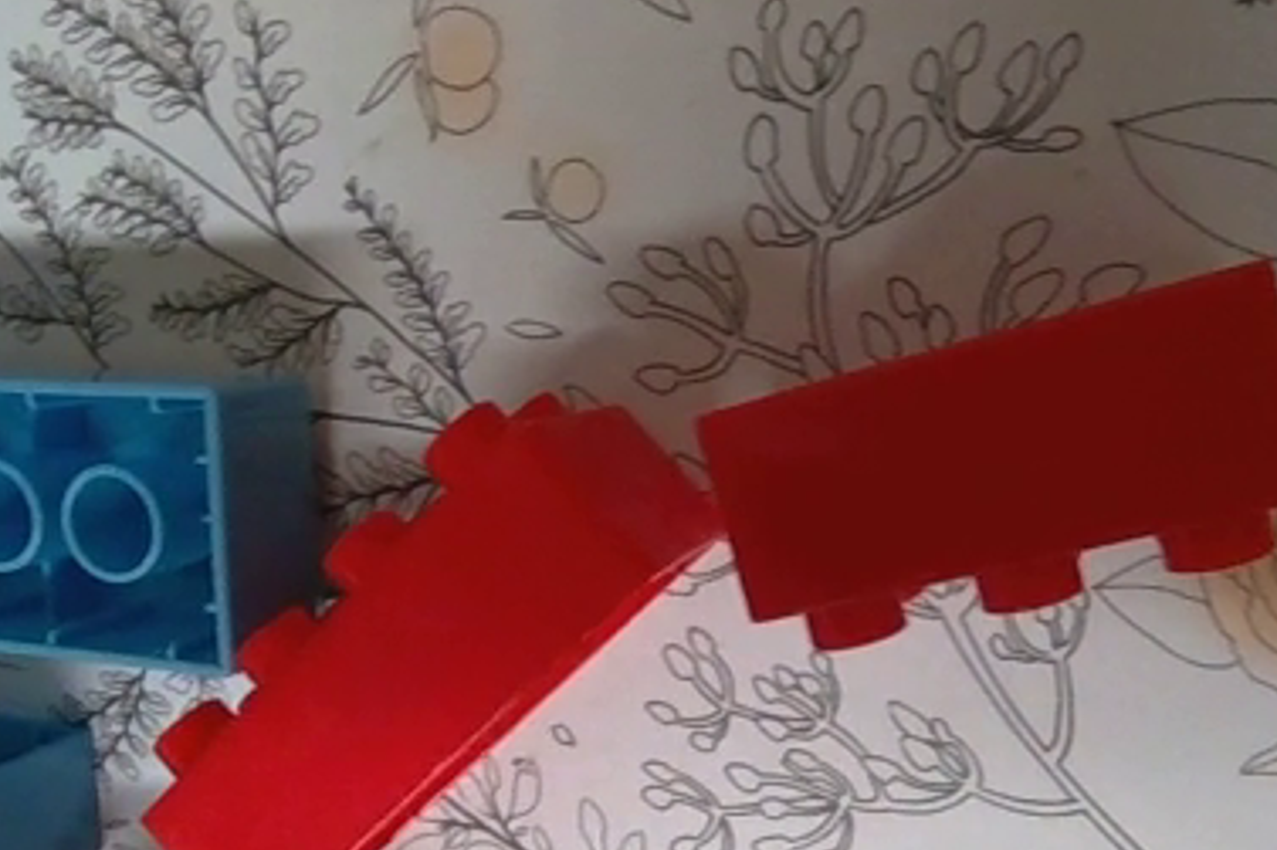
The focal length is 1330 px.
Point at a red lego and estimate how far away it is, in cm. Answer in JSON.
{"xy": [1143, 414], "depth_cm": 10.5}
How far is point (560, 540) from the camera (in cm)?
12.2
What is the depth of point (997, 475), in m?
0.11
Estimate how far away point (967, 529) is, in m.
0.11
